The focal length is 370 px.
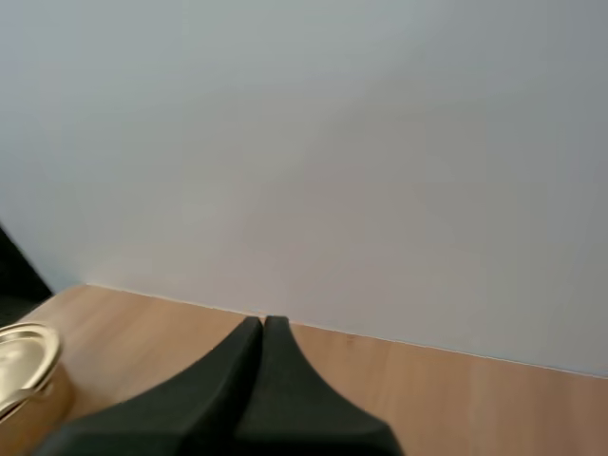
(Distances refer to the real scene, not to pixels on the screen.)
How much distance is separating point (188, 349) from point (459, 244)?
1.163 feet

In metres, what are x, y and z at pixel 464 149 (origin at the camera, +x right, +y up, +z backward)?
(0.118, 0.062, -0.274)

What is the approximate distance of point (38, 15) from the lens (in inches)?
14.39

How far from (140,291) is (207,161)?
329mm

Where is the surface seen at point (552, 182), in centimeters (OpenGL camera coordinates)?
(17.7, 3.5, -26.2)

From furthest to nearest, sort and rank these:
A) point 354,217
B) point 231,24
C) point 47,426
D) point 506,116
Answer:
point 47,426 > point 354,217 > point 231,24 > point 506,116

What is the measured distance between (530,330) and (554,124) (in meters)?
0.19

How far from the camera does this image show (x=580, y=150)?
24.5cm

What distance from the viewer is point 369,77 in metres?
0.27

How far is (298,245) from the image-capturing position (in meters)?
0.40

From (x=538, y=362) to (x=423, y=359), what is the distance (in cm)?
10.7

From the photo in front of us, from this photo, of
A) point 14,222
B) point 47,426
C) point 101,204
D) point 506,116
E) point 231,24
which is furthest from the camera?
point 14,222

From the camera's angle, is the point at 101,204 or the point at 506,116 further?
the point at 101,204

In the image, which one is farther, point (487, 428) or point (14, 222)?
point (14, 222)

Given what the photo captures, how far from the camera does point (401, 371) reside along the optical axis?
381 millimetres

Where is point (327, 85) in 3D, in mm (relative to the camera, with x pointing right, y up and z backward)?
(16, 115, -289)

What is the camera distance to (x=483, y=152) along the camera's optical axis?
27.0cm

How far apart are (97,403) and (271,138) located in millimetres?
367

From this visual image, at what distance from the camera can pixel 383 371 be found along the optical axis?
0.39 metres

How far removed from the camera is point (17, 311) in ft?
6.01

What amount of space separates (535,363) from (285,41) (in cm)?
37.1

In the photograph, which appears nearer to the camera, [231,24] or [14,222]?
[231,24]

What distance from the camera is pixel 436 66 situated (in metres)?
0.25
